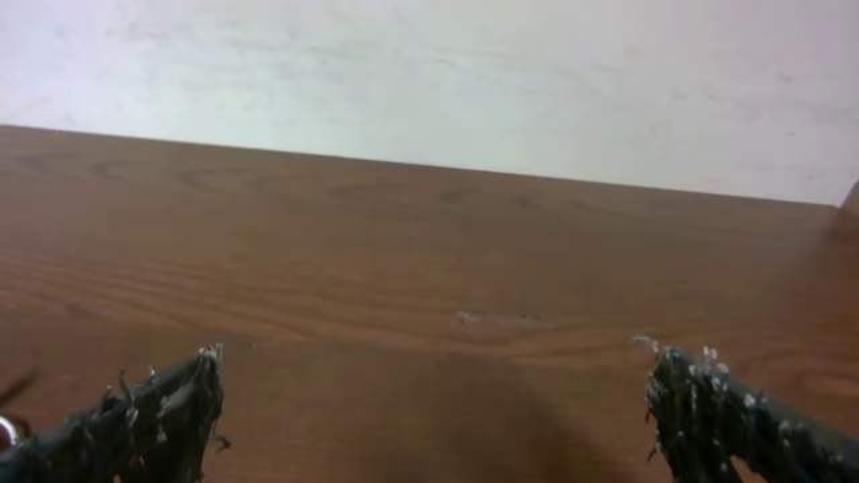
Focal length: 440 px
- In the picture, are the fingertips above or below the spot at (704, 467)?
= above
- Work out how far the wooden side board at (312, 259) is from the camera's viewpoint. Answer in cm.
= 41.2
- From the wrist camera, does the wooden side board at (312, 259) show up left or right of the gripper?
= left
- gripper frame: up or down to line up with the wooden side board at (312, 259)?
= down
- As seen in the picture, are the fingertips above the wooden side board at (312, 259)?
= no
